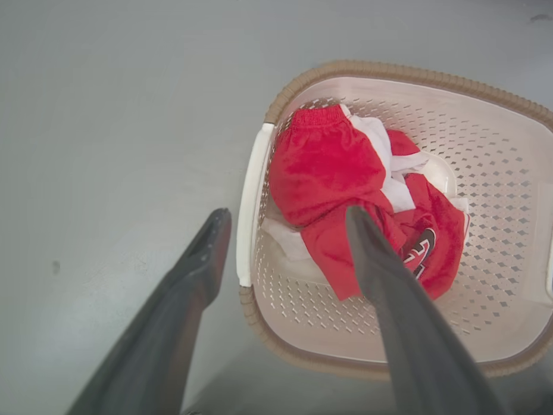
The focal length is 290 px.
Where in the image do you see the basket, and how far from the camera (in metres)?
[429, 78], 0.215 metres

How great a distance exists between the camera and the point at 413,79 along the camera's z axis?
0.220m

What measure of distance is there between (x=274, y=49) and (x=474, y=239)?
14.19 inches

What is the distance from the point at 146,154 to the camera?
1.266 ft

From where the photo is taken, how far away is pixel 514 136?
0.260m

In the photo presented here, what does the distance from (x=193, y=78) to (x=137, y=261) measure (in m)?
0.247

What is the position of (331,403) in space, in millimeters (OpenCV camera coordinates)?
(73, 261, 388)

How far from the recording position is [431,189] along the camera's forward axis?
0.360 meters

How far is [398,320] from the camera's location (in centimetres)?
6.5

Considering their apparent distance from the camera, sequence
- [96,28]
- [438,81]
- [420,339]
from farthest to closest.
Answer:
[96,28] → [438,81] → [420,339]

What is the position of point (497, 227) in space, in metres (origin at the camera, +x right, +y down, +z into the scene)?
(0.265, 0.025, 0.331)

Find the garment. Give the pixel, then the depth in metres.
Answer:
(328, 170), 0.290 metres

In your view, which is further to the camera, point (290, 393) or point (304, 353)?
point (290, 393)

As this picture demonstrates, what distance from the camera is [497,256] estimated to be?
326 mm

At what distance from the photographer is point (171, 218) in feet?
1.256

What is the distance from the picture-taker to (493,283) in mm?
324

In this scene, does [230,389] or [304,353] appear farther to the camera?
[230,389]

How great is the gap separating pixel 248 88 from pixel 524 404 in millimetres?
600

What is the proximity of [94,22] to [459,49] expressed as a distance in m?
0.502
